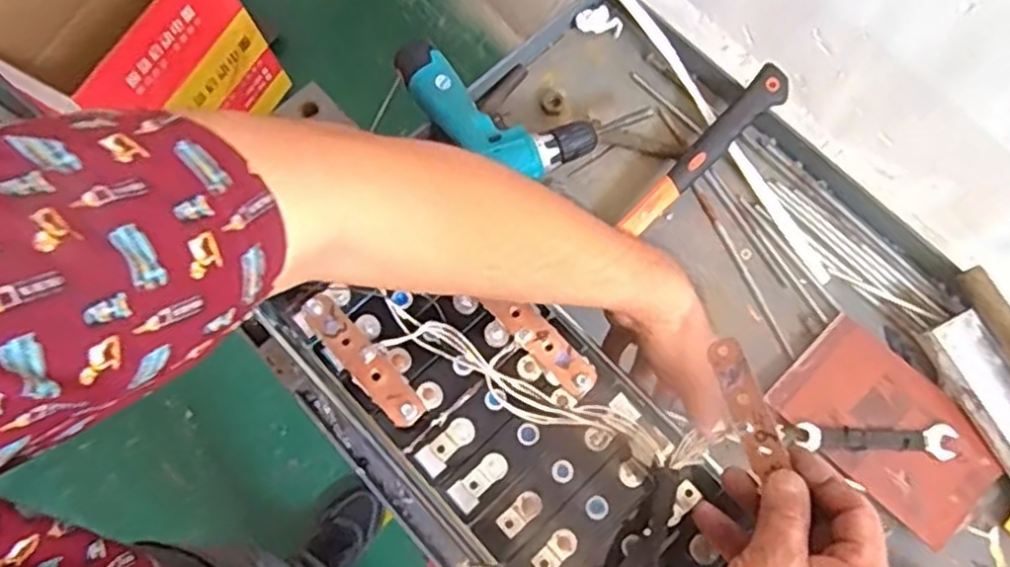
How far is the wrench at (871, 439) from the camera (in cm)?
72.8
